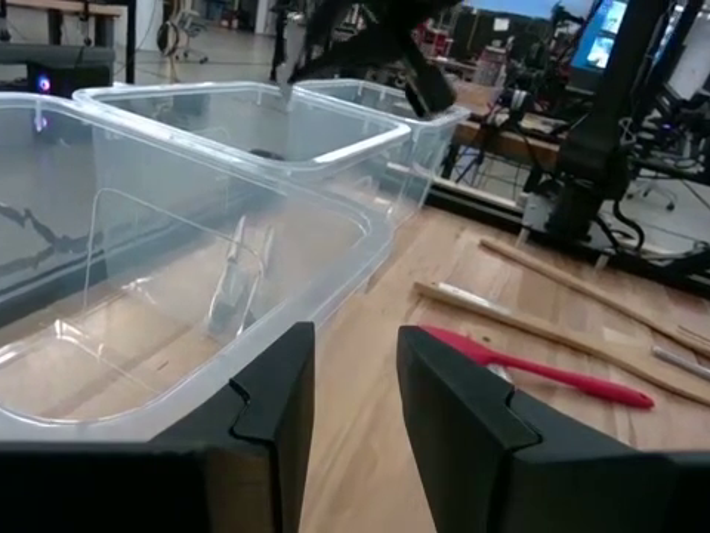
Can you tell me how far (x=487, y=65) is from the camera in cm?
187.2

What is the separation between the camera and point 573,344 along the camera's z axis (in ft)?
1.502

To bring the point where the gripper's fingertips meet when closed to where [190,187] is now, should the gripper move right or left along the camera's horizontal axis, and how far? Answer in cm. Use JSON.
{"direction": "left", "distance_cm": 10.3}

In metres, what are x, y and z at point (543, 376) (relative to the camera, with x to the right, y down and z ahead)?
(0.150, 0.089, 0.396)

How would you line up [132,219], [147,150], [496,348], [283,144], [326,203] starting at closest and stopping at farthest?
[326,203] < [147,150] < [132,219] < [496,348] < [283,144]

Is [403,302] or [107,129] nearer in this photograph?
[107,129]

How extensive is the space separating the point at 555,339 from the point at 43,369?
420 millimetres

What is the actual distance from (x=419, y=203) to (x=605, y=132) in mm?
248

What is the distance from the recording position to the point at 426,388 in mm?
87

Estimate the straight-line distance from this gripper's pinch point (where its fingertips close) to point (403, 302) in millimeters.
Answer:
353

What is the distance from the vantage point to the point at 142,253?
1.180ft

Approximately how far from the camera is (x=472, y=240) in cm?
63.7

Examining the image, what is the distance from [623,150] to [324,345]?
500 mm

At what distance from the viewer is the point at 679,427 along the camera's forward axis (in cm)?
39.1

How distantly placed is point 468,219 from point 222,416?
26.49 inches

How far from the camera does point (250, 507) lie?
0.048 metres

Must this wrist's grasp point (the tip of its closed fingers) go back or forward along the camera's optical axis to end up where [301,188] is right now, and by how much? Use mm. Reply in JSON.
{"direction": "forward", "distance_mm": 137}

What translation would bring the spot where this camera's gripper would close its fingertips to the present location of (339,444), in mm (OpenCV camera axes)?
(-11, 88, 178)

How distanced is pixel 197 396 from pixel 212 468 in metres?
0.079

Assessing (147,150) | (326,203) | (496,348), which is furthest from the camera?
(496,348)

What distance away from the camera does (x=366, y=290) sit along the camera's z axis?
1.523ft

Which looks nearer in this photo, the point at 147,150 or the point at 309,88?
the point at 147,150

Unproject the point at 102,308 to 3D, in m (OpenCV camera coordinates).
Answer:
(-0.192, 0.032, 0.348)

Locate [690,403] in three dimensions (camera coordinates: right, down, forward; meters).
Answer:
(0.280, 0.115, 0.423)

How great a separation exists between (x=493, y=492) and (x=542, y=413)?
0.013 metres

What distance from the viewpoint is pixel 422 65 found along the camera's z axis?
0.362 m

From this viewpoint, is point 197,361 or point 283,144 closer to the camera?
point 197,361
